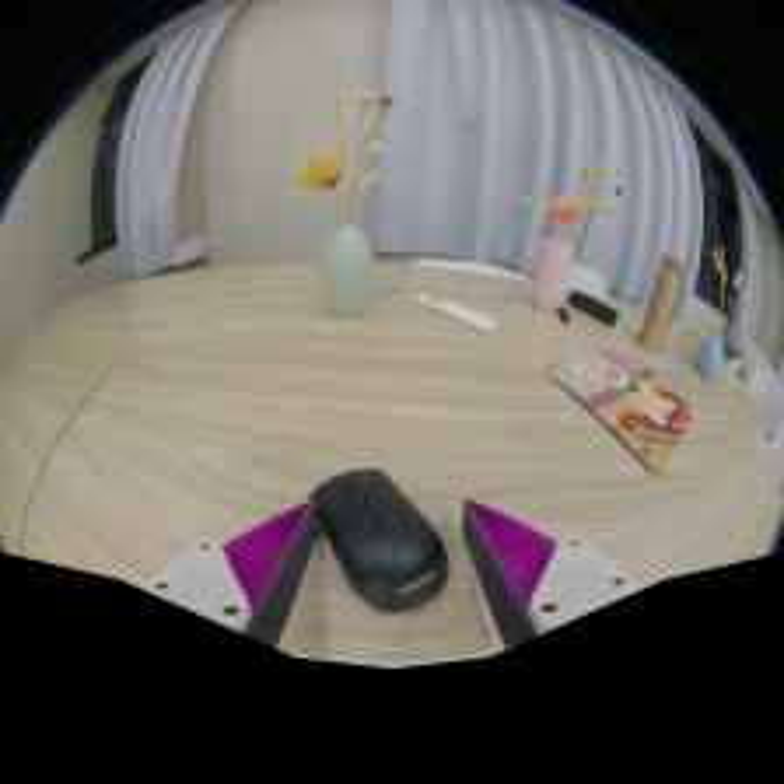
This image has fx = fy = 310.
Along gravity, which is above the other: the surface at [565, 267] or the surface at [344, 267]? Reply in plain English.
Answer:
It's the surface at [565, 267].
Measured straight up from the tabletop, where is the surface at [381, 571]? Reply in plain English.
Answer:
It's 4.1 cm up.
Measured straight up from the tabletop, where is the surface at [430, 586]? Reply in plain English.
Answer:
Its height is 3.0 cm.
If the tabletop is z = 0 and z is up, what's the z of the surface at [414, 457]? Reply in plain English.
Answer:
It's 0.0 cm up.
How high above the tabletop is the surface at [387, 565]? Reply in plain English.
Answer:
It's 4.3 cm up.
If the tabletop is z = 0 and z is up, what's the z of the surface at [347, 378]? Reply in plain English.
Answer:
It's 0.0 cm up.
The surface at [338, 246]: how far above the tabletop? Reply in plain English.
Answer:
It's 10.8 cm up.
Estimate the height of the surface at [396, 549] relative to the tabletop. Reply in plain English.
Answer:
It's 4.6 cm up.
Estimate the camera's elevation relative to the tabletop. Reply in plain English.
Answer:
The camera is at 19.1 cm.
